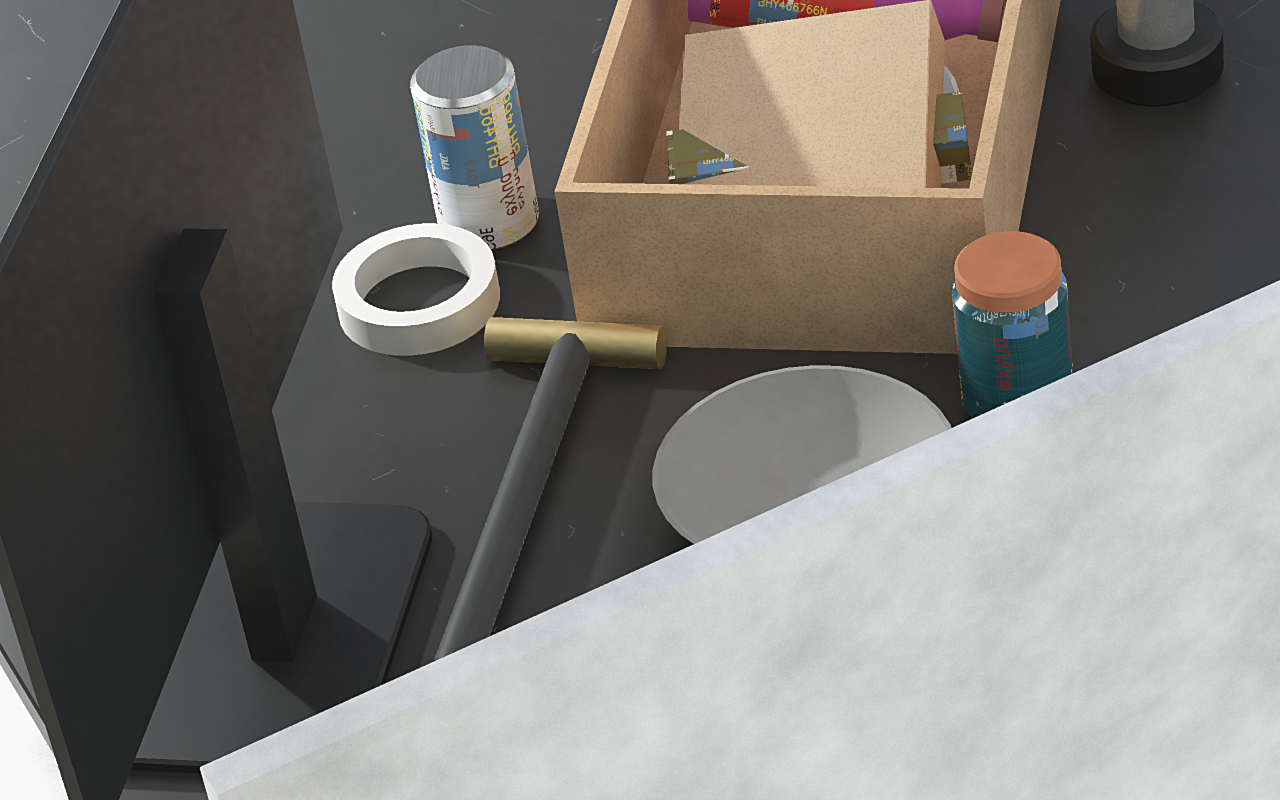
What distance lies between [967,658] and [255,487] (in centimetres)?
46.9

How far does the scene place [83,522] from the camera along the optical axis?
1917mm

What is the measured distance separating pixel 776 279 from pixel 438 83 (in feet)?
0.85

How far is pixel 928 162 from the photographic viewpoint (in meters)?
2.35

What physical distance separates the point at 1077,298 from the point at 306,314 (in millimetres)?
476

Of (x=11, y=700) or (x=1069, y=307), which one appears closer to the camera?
(x=1069, y=307)

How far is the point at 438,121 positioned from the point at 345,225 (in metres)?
0.14

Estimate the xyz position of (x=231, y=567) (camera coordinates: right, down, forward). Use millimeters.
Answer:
(-229, 94, 2131)

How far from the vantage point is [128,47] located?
196.3 cm

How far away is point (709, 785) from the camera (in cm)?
178.0

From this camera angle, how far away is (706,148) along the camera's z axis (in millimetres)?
2401

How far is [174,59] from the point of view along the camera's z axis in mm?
2031

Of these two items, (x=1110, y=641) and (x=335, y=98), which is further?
(x=335, y=98)

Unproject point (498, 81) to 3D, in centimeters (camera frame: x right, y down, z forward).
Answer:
(-8.9, -20.0, 239.3)

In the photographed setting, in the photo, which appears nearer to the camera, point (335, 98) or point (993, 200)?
point (993, 200)

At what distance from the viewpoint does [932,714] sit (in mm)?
1828

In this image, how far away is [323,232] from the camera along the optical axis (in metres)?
2.29
